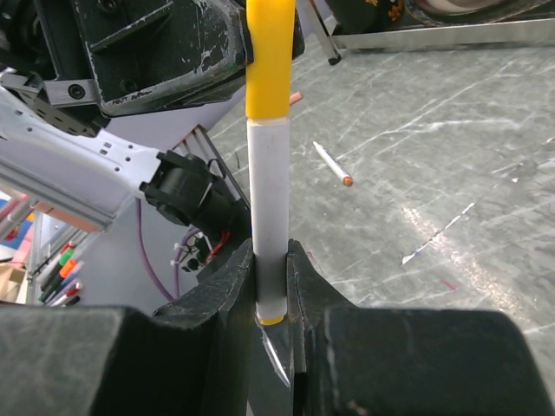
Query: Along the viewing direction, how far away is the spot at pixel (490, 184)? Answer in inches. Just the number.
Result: 14.3
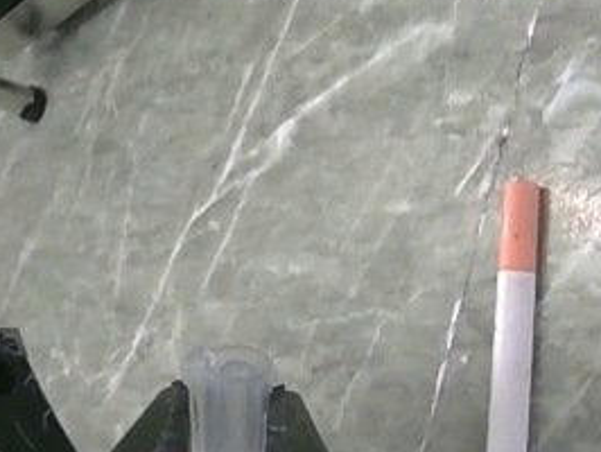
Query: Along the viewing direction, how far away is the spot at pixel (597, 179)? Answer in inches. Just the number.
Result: 11.4
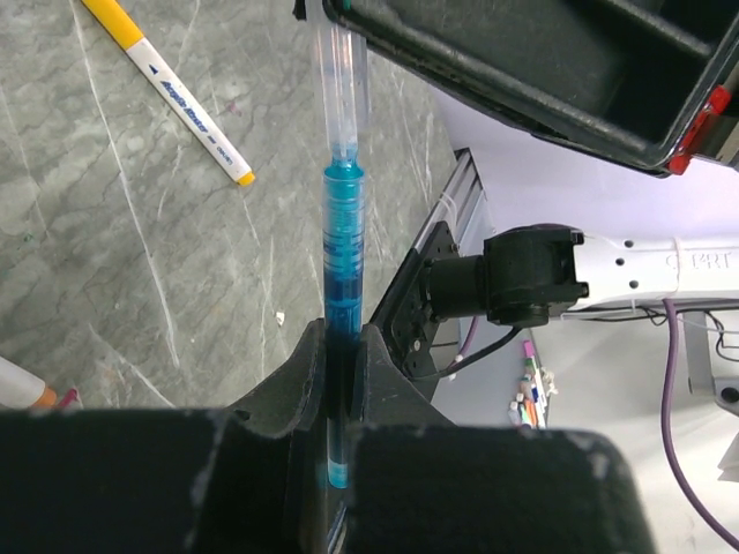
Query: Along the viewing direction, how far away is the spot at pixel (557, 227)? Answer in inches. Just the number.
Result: 15.7
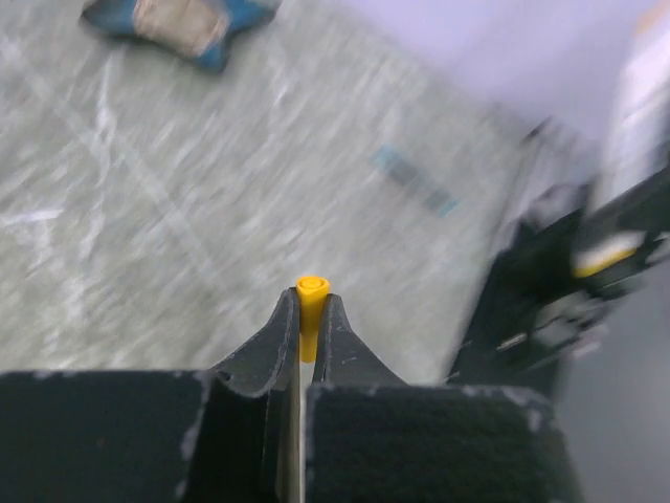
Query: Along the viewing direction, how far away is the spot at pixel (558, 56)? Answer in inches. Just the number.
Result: 21.9
